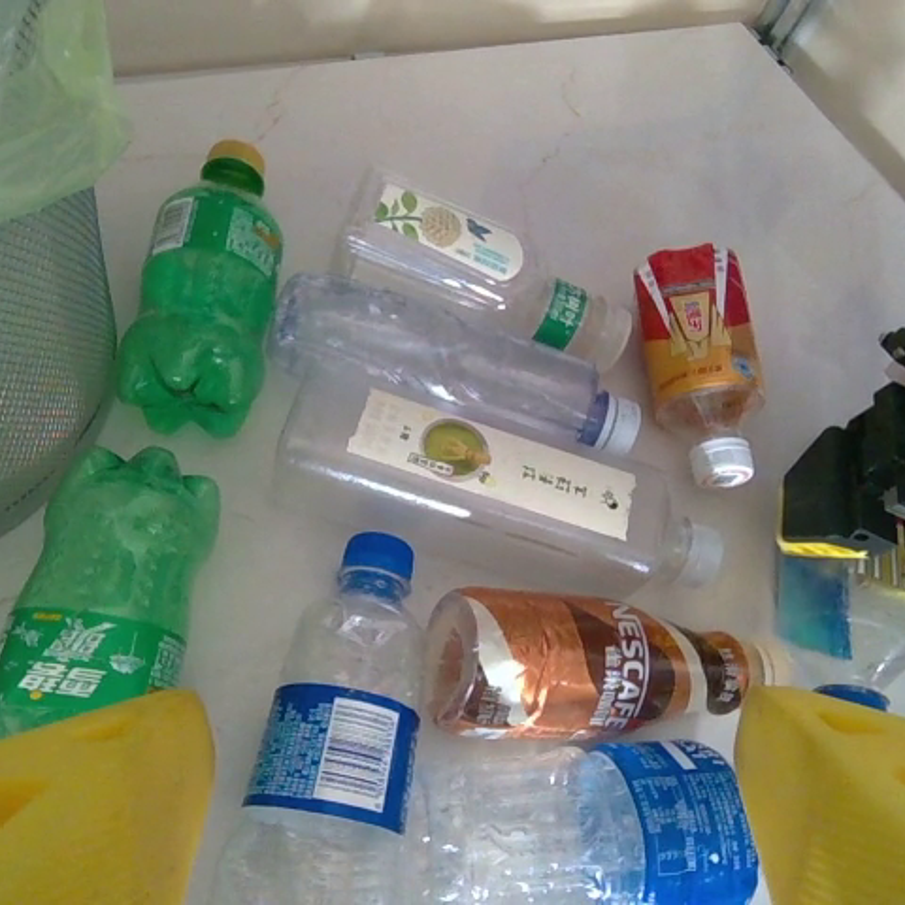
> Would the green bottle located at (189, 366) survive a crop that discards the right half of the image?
yes
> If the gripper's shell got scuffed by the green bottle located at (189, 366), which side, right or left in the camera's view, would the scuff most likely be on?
left
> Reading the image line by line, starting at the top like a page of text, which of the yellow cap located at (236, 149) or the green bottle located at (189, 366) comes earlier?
the yellow cap
